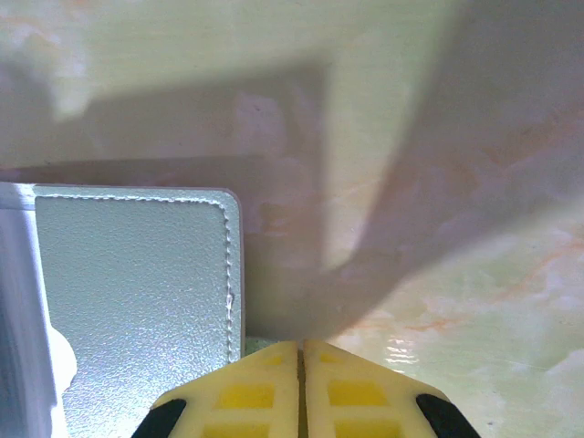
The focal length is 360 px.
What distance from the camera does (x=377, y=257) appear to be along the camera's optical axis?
0.316ft

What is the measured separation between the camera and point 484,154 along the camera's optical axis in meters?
0.088

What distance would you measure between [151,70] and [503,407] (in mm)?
136

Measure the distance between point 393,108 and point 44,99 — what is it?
0.311 feet

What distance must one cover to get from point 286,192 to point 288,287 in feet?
0.090

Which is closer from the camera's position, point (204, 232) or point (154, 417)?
point (154, 417)

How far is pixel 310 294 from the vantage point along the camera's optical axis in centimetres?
10.1

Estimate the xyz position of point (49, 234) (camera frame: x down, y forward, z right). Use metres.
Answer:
(0.004, 0.098, -0.068)

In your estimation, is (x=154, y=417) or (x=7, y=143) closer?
(x=154, y=417)

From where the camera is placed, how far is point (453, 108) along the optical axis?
0.087m

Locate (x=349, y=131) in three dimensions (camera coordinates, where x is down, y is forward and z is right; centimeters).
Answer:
(-2.2, 9.1, 1.4)

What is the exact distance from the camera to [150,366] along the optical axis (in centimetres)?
10.5

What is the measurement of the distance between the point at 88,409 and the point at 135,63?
105mm

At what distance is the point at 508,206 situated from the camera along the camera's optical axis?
0.295 ft

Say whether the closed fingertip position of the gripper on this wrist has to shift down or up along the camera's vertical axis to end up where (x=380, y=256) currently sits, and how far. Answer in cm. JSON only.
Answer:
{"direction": "up", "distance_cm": 2.6}

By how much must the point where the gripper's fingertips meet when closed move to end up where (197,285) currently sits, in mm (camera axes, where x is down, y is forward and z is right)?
(-18, 5, -29)

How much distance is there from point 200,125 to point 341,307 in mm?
63

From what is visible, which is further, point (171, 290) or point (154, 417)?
point (171, 290)

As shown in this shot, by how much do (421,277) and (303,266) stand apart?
3.2cm

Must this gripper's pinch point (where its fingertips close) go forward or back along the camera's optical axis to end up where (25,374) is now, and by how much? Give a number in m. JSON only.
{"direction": "forward", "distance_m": 0.019}

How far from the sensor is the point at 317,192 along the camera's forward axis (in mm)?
95

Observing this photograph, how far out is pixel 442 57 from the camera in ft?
0.278

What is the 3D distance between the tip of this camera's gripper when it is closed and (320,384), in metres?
0.026

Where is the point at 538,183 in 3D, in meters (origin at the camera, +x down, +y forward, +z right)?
(-0.009, 0.088, 0.061)

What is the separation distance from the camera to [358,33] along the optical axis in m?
0.086
